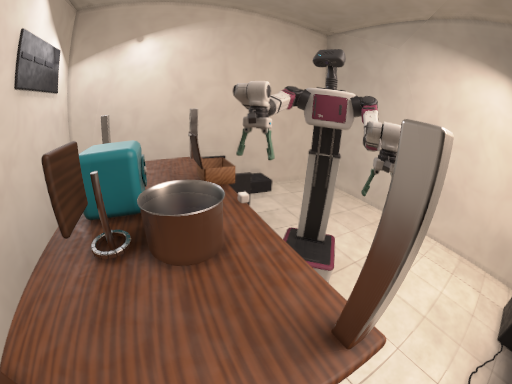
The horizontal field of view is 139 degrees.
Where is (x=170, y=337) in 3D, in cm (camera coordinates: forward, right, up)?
(26.0, -13.5, -22.9)

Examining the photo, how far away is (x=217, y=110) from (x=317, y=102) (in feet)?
6.189

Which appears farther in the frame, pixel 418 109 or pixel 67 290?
pixel 418 109

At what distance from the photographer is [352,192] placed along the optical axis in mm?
3004

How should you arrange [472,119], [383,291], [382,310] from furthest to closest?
[472,119] > [382,310] > [383,291]

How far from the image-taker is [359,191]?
2.877 meters

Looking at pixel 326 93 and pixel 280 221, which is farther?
pixel 280 221

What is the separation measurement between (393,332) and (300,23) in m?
3.774

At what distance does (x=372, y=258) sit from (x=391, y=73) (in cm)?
289.0

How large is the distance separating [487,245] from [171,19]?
4.410 metres

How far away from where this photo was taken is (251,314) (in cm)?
32.3

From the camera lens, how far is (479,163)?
1.258 m

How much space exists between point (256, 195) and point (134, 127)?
5.956 feet

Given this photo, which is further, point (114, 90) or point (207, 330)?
point (114, 90)

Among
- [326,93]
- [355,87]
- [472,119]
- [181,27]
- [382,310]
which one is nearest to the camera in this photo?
[382,310]

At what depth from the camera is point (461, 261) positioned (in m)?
1.406

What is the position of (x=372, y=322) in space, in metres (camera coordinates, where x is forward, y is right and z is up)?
(0.225, 0.163, -0.183)

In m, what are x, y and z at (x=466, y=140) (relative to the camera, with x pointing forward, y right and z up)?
(1.361, 2.172, 0.531)

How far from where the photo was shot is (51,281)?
28.5 centimetres

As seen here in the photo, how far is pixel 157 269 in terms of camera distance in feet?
1.322

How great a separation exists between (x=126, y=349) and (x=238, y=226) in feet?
1.421

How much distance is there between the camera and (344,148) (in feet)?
9.954

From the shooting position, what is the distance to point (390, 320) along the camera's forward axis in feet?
3.271
